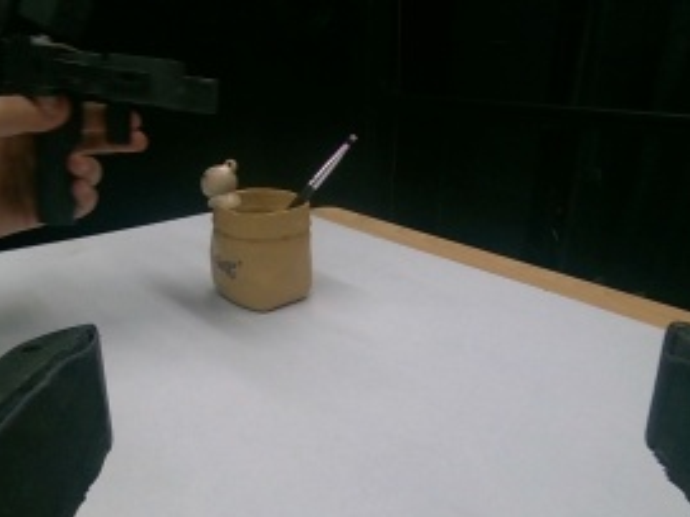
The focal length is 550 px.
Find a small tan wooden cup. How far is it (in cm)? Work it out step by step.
Pixel: (262, 244)
Edges: (211, 249), (308, 249)
Apparent span = 308 − 211 = 97 px
True span ≈ 7.3 cm
Distance from the camera = focal length × true span / apparent span = 550 × 7.3 / 97 = 41.4 cm
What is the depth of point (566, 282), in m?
0.525
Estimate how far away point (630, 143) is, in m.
1.793
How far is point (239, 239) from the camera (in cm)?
39.8
